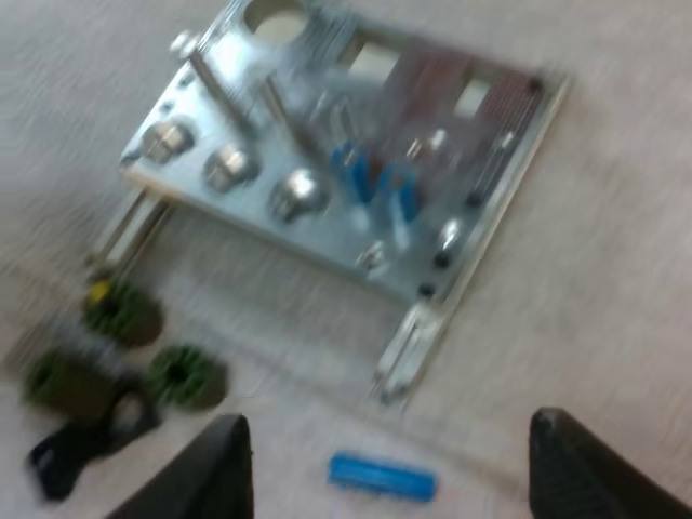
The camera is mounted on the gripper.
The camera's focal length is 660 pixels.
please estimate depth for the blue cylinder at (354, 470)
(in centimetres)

40.5 centimeters.

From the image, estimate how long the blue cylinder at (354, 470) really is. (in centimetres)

6.5 centimeters.

